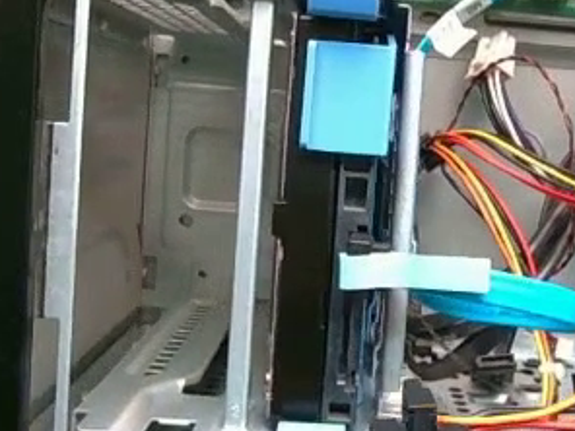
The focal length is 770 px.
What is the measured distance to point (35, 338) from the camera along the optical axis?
182mm

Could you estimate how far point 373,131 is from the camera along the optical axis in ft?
0.596

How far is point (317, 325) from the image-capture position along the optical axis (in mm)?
193

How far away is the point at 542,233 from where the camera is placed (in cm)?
27.0

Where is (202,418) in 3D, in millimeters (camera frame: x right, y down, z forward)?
(-22, 54, 215)

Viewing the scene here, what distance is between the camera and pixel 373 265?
0.176m

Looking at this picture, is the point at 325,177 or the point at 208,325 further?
the point at 208,325

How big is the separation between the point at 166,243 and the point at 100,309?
3.22 inches

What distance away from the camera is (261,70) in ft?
0.605

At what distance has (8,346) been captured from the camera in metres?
0.177

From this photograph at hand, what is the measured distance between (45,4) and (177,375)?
118mm

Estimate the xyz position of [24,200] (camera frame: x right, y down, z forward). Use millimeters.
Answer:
(-56, -3, 173)

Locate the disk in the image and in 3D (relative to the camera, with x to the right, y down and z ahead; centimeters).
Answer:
(346,210), at (1.5, -0.1, 18.9)

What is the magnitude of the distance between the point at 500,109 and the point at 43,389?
0.199 meters

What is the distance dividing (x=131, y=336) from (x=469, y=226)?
5.91 inches

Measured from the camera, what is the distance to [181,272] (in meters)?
0.348

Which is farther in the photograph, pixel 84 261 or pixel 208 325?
pixel 208 325

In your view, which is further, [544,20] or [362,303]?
[544,20]
